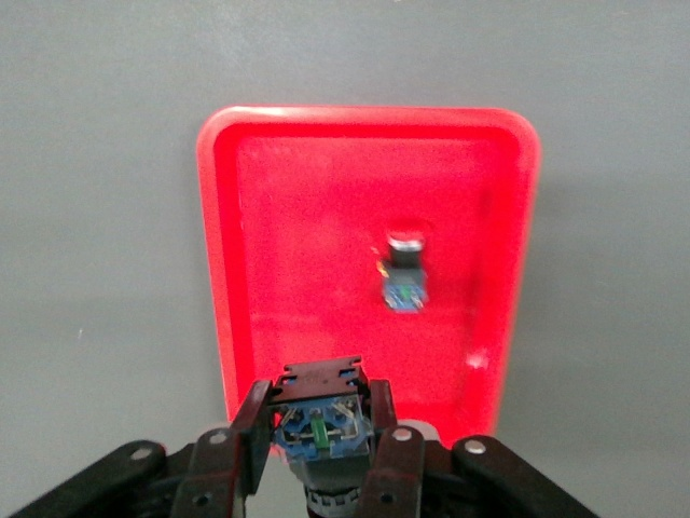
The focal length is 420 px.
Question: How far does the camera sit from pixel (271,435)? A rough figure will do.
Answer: Roughly 15 cm

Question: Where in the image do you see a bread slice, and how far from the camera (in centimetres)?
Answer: Bread slice not found

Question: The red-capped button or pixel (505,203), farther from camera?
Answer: Pixel (505,203)

